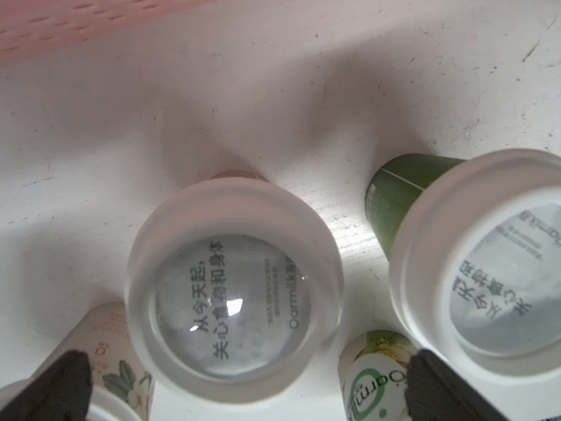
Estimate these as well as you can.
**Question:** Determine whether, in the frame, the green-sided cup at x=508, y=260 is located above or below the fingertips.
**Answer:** above

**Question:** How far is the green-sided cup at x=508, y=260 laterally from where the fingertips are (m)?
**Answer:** right by 0.079 meters

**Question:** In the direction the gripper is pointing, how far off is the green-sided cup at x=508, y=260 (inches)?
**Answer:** about 0.8 inches

